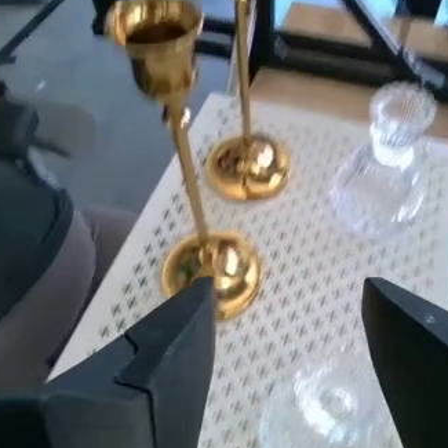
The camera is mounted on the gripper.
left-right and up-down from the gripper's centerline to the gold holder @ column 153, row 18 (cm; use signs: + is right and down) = (-4.6, -6.7)
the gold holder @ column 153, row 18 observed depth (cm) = 15.3
